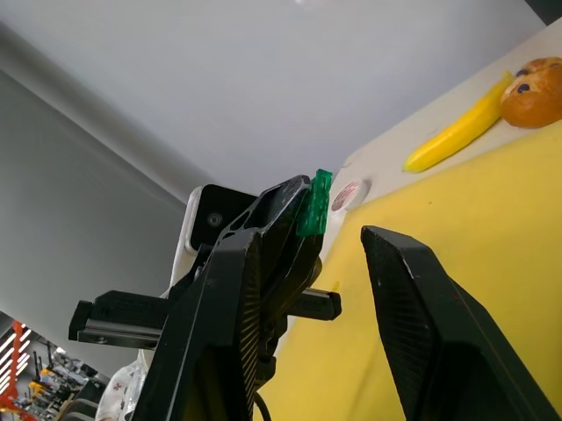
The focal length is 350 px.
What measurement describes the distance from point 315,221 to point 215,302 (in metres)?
0.045

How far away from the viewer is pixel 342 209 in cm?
66.9

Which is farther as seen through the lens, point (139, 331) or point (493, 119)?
point (493, 119)

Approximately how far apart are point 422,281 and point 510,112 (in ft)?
1.474

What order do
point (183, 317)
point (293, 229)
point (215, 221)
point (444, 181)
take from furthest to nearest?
point (444, 181) → point (215, 221) → point (293, 229) → point (183, 317)

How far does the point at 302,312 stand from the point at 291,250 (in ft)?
0.277

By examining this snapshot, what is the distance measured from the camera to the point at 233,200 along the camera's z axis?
200mm

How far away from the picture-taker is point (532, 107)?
0.389 m

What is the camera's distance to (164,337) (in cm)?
6.0

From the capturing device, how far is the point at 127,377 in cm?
23.6

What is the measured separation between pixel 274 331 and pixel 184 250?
6.9 centimetres

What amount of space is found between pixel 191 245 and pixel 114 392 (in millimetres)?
139

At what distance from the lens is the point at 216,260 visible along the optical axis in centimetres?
7.2

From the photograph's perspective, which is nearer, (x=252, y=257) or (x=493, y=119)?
(x=252, y=257)

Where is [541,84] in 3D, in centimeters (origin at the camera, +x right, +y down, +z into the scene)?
(29.3, -13.9, 38.3)

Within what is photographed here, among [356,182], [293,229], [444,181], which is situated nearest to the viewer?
[293,229]

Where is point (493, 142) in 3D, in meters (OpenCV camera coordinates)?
(0.275, -0.084, 0.440)

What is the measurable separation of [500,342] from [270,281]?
6.6 centimetres

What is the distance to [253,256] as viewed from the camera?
0.260ft

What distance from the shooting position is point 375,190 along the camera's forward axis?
0.641 metres

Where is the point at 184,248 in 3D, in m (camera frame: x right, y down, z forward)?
(-0.052, 0.022, 0.188)

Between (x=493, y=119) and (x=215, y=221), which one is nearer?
(x=215, y=221)

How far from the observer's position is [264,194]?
0.397 ft
